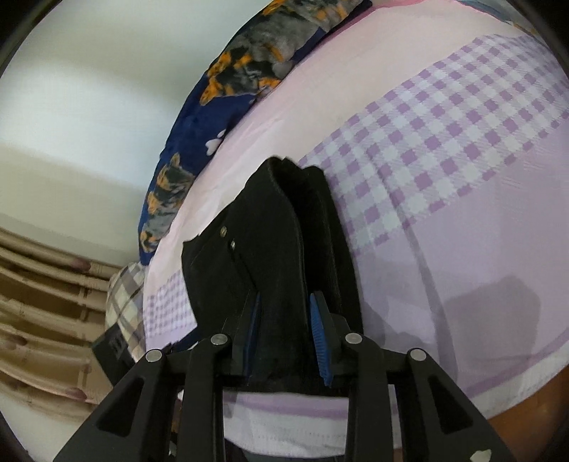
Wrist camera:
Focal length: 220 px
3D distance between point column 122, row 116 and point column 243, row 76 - 390 mm
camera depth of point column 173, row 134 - 427 mm
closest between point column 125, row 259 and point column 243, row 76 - point column 243, row 76
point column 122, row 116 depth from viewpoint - 418 mm
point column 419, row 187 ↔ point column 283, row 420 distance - 243 mm
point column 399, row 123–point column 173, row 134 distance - 474 mm
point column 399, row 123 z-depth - 158 mm
